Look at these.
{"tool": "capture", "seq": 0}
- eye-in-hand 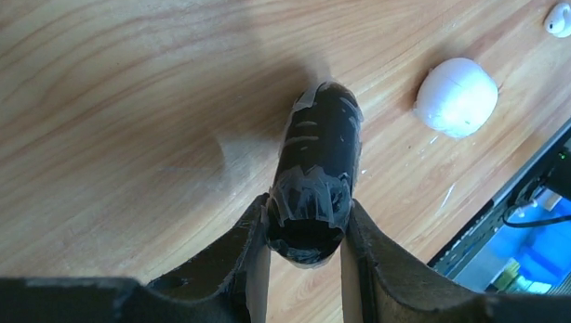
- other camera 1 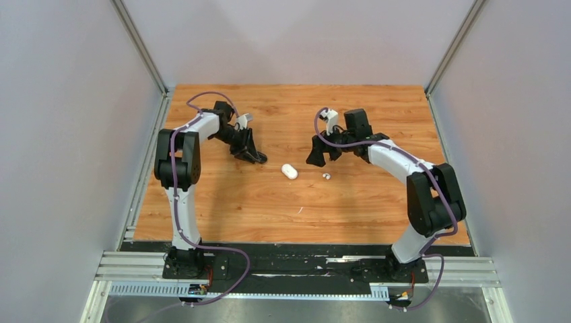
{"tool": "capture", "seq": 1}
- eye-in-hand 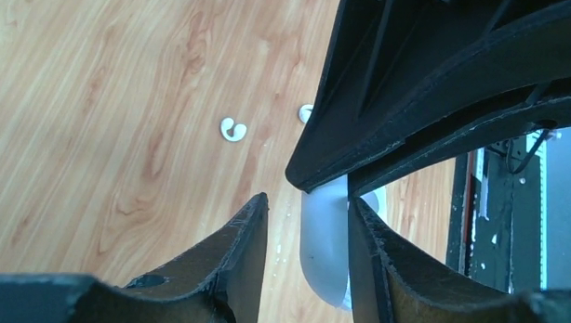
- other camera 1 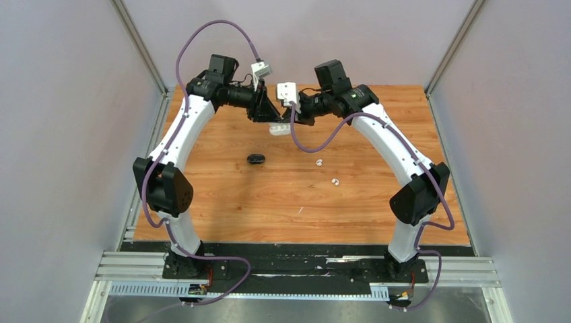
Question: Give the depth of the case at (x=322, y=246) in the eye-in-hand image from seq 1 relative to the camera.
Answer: about 141 mm

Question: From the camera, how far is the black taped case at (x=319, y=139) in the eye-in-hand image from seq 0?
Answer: about 120 mm

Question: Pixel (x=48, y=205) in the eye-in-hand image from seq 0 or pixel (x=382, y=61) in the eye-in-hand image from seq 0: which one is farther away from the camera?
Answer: pixel (x=382, y=61) in the eye-in-hand image from seq 0

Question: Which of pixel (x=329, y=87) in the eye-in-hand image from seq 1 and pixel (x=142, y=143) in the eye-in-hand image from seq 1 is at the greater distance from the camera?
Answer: pixel (x=142, y=143) in the eye-in-hand image from seq 1

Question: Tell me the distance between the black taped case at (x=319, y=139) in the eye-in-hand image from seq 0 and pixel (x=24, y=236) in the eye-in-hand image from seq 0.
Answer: about 86 mm

